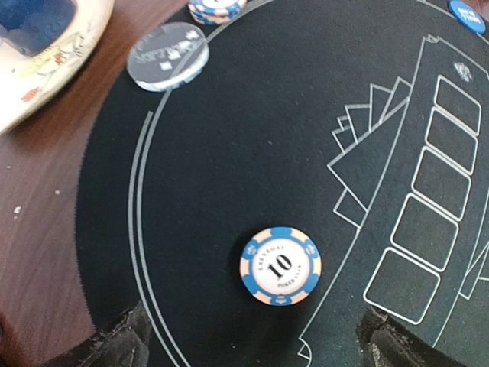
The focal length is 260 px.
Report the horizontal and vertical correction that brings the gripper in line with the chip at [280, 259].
right by 1.3 cm, then up by 0.5 cm
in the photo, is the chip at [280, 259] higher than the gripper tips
yes
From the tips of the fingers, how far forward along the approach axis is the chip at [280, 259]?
approx. 3.6 cm
